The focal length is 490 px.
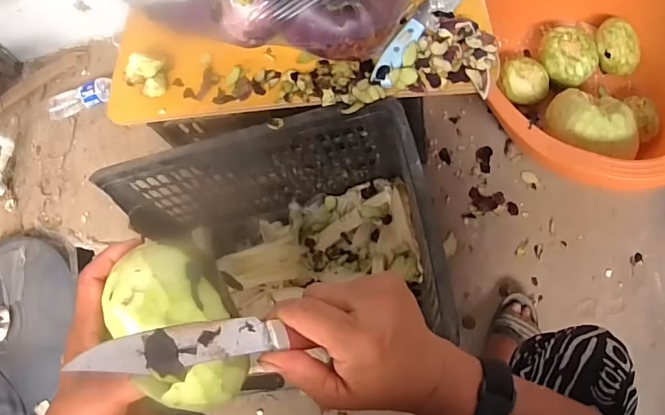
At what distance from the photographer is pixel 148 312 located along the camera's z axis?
0.239m

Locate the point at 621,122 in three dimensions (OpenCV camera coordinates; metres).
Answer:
(0.494, -0.134, 0.706)

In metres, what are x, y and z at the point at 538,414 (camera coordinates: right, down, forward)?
(0.141, 0.128, 0.276)

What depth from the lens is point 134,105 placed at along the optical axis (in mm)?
685

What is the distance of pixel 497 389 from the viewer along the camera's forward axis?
0.288 meters

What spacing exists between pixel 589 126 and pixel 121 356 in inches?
29.85

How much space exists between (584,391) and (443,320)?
0.220 m

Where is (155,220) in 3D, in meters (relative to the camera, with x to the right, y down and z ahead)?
(-0.307, 0.022, 0.815)

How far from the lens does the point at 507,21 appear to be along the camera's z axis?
90.2cm

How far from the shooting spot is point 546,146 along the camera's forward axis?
27.10 inches

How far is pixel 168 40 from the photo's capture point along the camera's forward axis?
28.01 inches

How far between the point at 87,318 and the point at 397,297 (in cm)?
18.7

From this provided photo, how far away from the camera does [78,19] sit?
107.4 cm

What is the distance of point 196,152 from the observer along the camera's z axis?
674mm

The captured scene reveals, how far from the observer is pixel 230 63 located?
2.246ft
